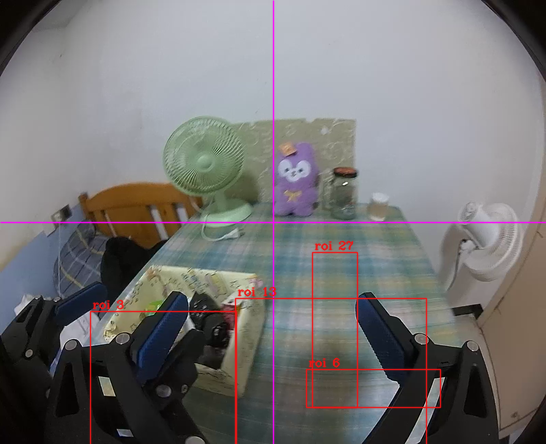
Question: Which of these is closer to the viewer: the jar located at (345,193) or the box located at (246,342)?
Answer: Looks like the box.

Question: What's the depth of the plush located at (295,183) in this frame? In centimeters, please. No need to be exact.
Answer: It's about 59 centimetres away.

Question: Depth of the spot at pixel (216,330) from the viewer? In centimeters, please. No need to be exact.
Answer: The camera is 24 centimetres from the spot at pixel (216,330).

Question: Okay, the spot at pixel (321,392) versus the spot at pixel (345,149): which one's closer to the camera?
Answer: The nearer one is the spot at pixel (321,392).

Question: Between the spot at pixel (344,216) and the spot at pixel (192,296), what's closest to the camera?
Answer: It's the spot at pixel (192,296).

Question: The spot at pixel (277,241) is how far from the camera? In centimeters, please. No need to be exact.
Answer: I'd estimate 53 centimetres.

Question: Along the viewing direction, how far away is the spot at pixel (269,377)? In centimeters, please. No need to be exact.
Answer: Estimated at 25 centimetres.

